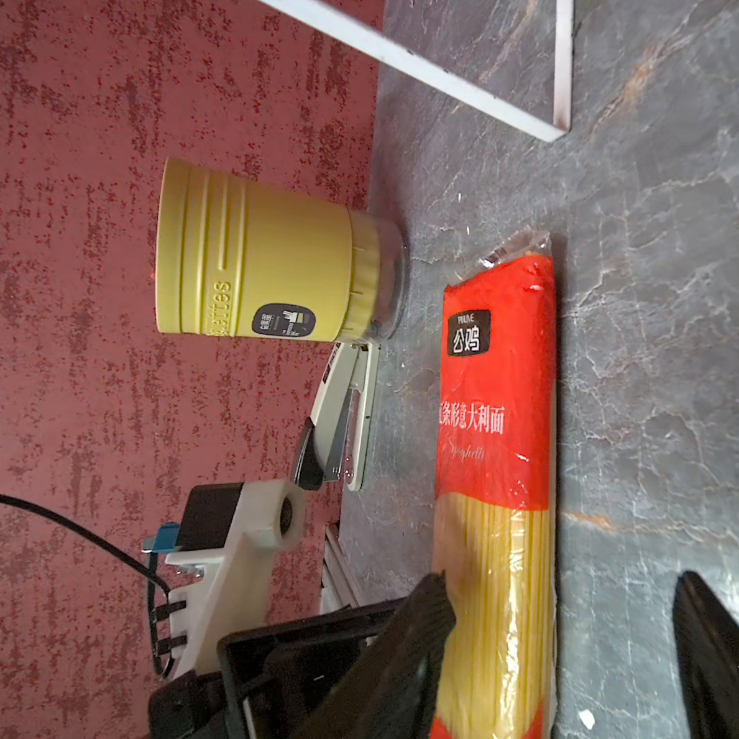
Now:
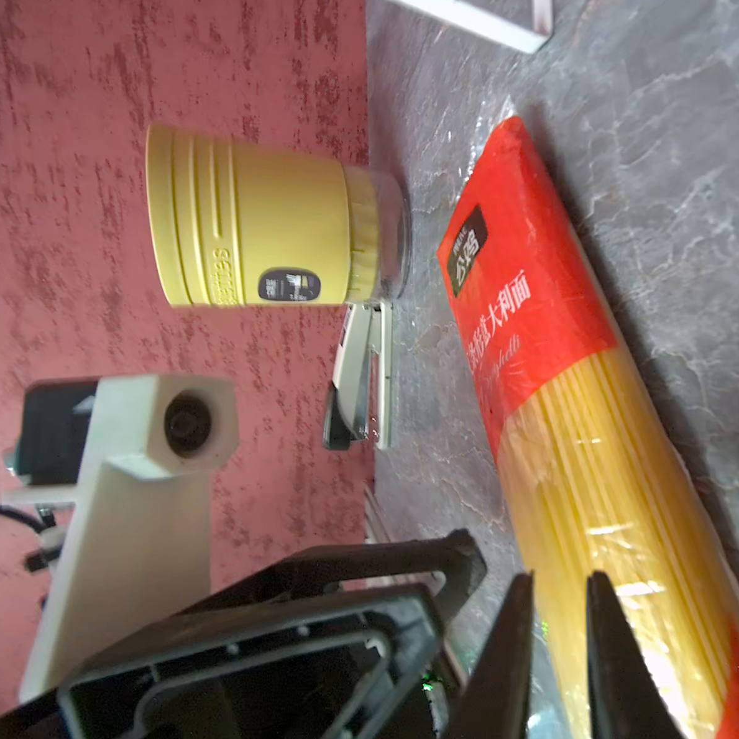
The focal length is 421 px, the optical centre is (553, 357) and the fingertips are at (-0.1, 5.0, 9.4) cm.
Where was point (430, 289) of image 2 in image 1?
[425, 334]
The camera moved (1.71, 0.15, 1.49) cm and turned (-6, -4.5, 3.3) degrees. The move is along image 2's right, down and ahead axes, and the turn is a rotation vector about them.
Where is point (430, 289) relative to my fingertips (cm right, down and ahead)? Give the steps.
Match in image 1: (425, 334)
Lens distortion: small
With the camera's turn undone = (425, 334) rotated by (6, 4.5, -3.3) degrees = (457, 297)
Disparity in x = 457 - 430 = 27 px
Pixels from centre = 457 - 553 = -96 px
Depth = (focal length * move right - pixels from centre * move ahead) / disparity = (421 * 1.71 - (-96) * 1.49) / 27 = (719.91 - (-143.04)) / 27 = 862.95 / 27 = 32.0 cm
Right of the camera ~ -9.4 cm
Down from the camera ~ -4.8 cm
From the fingertips = (right, down, depth) - fingertips = (-9.4, -4.8, 32.0) - (-0.1, 5.0, 9.4) = (-9.3, -9.8, 22.6) cm
Between the fingers? no
